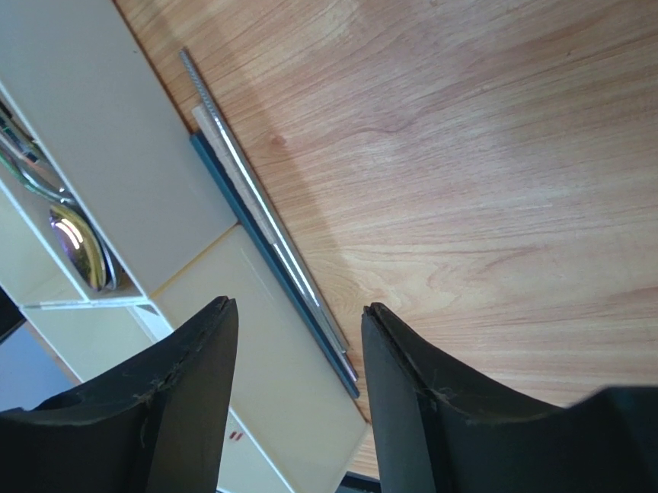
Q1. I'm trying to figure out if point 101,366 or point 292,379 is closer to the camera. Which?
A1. That's point 292,379.

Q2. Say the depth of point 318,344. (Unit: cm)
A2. Looks like 30 centimeters.

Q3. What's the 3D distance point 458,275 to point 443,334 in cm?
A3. approx 4 centimeters

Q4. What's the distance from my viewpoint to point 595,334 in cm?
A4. Somewhere near 20 centimeters.

